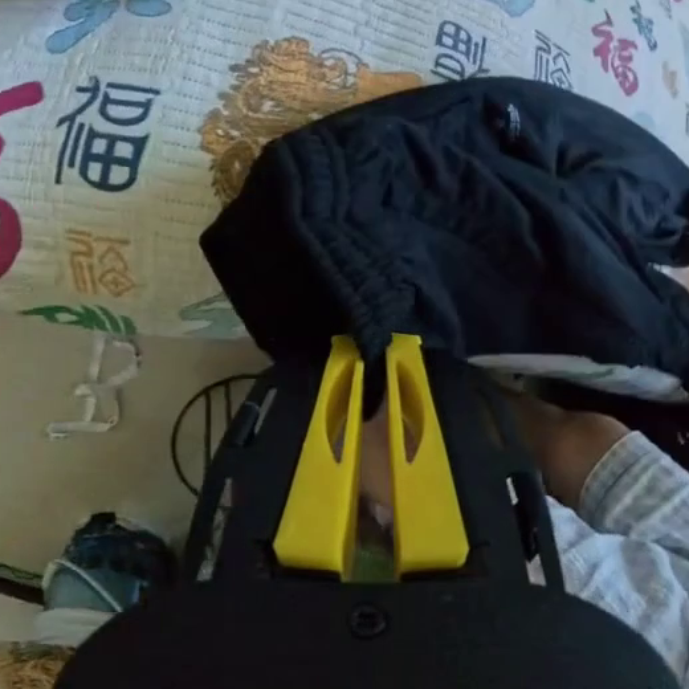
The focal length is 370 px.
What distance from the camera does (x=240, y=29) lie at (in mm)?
224

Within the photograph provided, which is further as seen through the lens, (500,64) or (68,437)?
(68,437)

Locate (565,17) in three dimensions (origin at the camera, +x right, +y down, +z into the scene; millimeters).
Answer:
(256, -392, 285)

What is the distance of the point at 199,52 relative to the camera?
22.1cm

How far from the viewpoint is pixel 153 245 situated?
25.7 cm

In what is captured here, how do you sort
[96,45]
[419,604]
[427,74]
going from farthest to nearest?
[427,74] → [96,45] → [419,604]

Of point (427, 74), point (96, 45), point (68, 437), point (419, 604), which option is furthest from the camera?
point (68, 437)

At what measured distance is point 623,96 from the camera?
338 millimetres

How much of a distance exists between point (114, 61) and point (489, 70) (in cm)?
33.7

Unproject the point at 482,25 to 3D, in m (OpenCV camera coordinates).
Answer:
(0.132, -0.318, 0.269)

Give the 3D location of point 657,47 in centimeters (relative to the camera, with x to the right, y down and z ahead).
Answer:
(49.5, -47.9, 33.4)

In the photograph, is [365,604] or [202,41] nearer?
[365,604]

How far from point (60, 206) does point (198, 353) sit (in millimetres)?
551

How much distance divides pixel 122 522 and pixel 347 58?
1.030 meters

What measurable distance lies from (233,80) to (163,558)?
3.204 feet

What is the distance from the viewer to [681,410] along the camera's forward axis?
66.8 centimetres

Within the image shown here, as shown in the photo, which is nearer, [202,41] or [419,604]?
[419,604]

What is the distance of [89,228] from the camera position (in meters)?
0.236

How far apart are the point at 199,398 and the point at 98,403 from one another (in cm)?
22.6

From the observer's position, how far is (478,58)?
280 millimetres

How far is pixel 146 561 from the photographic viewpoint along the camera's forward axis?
0.722 meters

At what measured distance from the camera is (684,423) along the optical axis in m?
0.638

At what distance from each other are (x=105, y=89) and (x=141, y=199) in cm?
9.5
